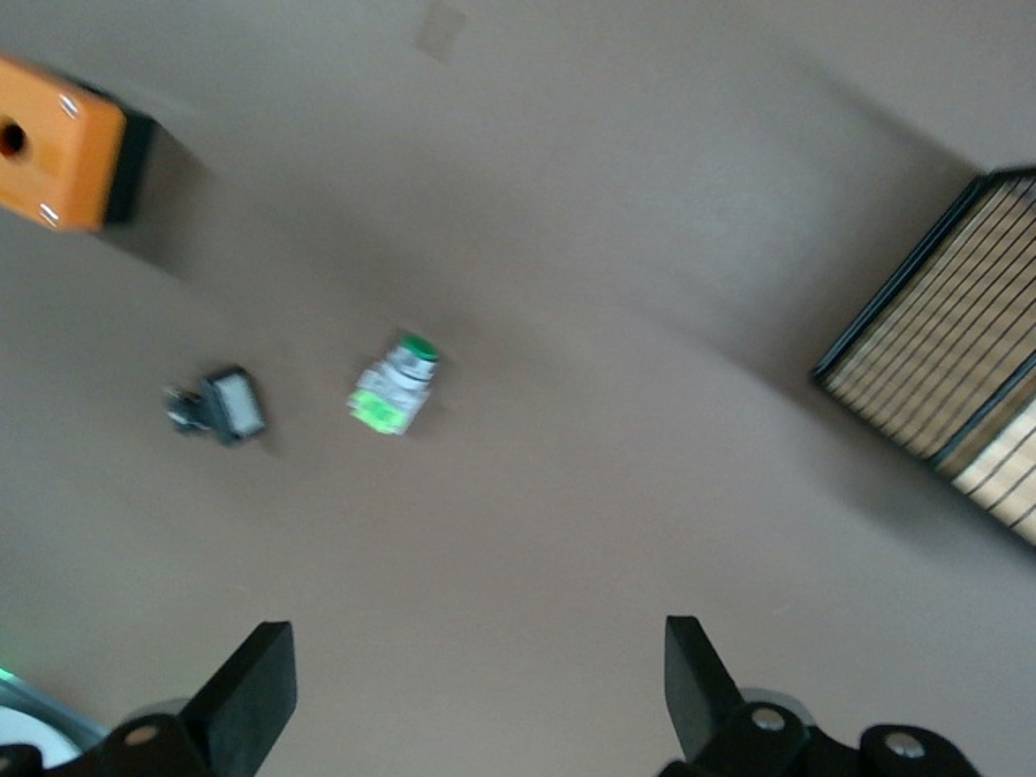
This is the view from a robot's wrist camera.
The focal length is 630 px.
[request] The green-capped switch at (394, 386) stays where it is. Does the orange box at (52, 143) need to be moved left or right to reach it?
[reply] right
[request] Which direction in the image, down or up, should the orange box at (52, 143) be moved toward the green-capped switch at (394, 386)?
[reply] down
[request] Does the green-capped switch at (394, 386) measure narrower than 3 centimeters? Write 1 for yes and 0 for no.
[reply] 0
